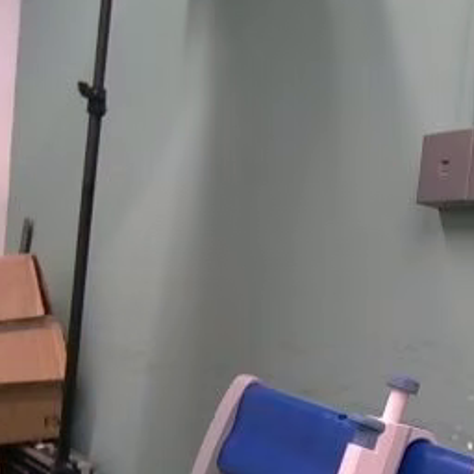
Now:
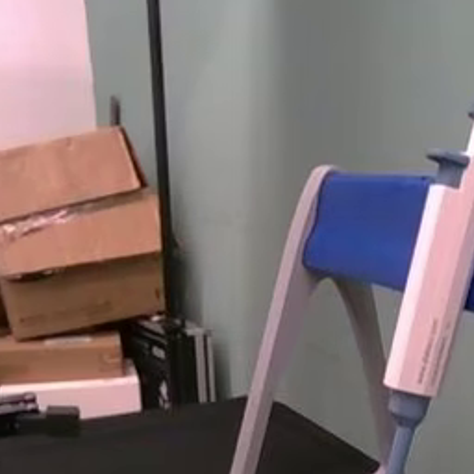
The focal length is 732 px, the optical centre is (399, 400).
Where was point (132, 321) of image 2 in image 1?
[14, 446]
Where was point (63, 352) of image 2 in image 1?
out of view
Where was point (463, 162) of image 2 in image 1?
[379, 427]
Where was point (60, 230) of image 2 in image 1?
out of view
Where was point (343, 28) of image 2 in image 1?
[268, 209]
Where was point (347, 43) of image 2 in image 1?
[270, 222]
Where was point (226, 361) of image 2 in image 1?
out of view
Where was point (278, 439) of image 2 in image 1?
out of view
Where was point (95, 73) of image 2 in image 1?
[12, 193]
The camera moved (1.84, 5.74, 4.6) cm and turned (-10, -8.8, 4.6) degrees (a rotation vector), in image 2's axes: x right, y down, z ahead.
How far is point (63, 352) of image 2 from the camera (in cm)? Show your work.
In image 1: out of view, so can't triangulate
Depth ≈ 171.0 cm
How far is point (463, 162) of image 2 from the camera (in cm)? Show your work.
In image 1: (379, 427)
Lens distortion: small
Corrected for the turn = (379, 427) rotated by (10, 8.8, -4.6) degrees = (489, 295)
Parallax in y = 295 − 162 = 133 px
Pixels from centre = 295 − 400 = -105 px
Depth = (focal length × move down − pixels from centre × move ahead) / parallax = (732 × 5.74 − (-105) × 4.6) / 133 = (4201.68 − (-483)) / 133 = 4684.68 / 133 = 35.2 cm
